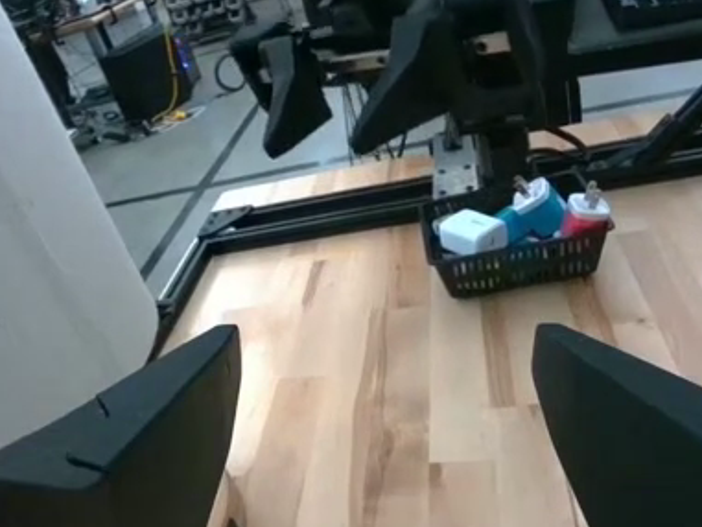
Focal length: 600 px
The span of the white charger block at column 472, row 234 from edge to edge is 2.2 inches.
